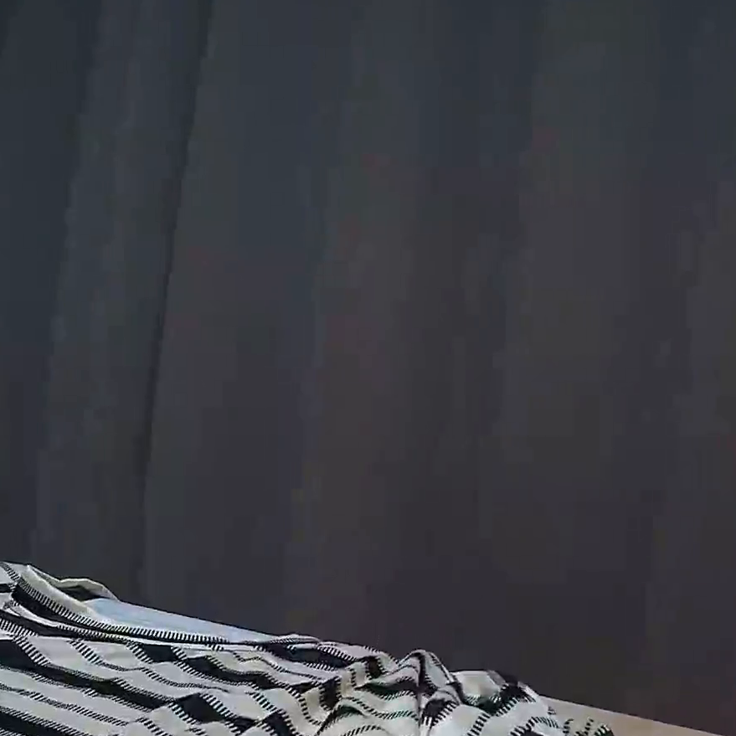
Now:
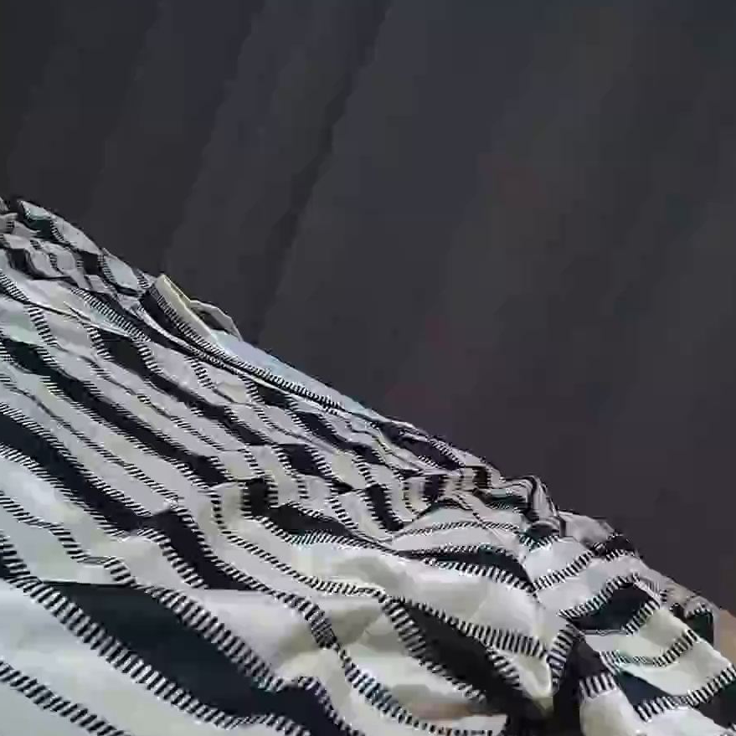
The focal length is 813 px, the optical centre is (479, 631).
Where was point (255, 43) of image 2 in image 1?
[65, 314]
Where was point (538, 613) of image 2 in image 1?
out of view
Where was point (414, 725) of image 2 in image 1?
out of view
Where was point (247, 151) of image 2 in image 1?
[83, 413]
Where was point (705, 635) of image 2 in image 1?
out of view
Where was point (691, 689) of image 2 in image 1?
out of view
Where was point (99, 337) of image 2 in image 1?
out of view
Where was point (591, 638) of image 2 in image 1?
out of view
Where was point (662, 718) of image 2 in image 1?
out of view
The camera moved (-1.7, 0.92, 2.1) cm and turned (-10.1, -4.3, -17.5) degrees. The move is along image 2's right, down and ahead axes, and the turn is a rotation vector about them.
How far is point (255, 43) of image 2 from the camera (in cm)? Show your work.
Same point in image 1: (65, 314)
Lens distortion: too large to triangulate
Estimated depth ≈ 101.8 cm
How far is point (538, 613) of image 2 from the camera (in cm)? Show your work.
Same point in image 1: out of view, so can't triangulate
Estimated depth ≈ 23.0 cm
